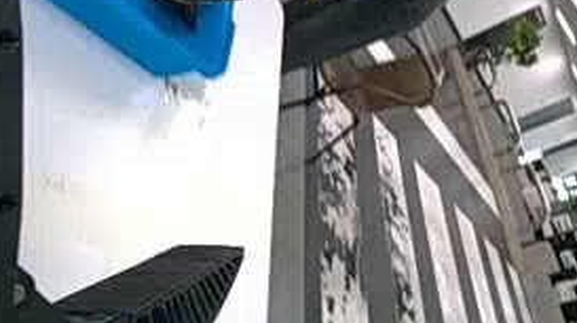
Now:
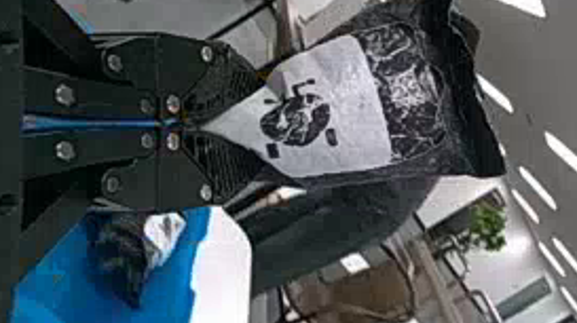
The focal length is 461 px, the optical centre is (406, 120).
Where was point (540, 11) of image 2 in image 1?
out of view
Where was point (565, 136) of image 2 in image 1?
out of view
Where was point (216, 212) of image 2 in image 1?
out of view
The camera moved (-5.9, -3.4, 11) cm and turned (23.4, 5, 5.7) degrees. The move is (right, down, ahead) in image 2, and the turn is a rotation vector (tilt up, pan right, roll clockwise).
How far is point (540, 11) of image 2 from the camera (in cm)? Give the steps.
Match in image 1: out of view, so can't triangulate
Depth by eye ~ 415.7 cm
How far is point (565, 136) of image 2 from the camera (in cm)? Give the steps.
Match in image 1: out of view, so can't triangulate
Depth by eye ~ 553.4 cm
